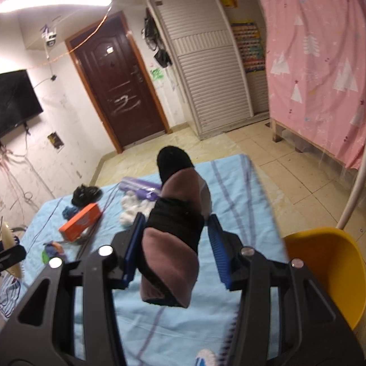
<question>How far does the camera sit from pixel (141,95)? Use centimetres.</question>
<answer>219.7 cm</answer>
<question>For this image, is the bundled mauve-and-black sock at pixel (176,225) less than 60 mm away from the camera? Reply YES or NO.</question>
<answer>NO</answer>
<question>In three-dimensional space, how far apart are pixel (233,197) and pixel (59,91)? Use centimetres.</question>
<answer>257.0 cm</answer>
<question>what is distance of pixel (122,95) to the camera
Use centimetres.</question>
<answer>214.5 cm</answer>
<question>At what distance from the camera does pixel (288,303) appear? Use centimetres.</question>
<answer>5.0 cm</answer>
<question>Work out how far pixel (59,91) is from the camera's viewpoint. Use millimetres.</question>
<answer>1663 mm</answer>
